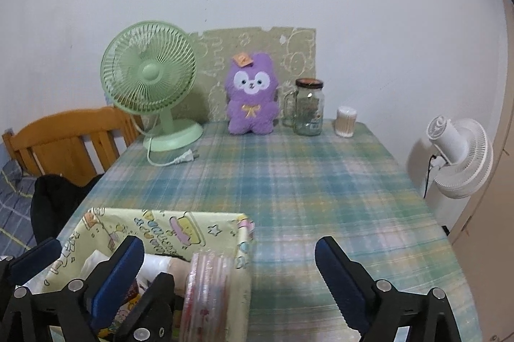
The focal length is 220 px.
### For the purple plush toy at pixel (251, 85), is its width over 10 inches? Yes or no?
No

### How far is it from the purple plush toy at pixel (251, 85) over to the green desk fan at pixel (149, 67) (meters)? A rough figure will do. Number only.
0.25

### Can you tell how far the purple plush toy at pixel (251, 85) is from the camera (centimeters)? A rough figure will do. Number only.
52

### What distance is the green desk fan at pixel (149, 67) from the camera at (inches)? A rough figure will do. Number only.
15

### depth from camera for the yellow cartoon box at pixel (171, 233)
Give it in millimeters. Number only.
234

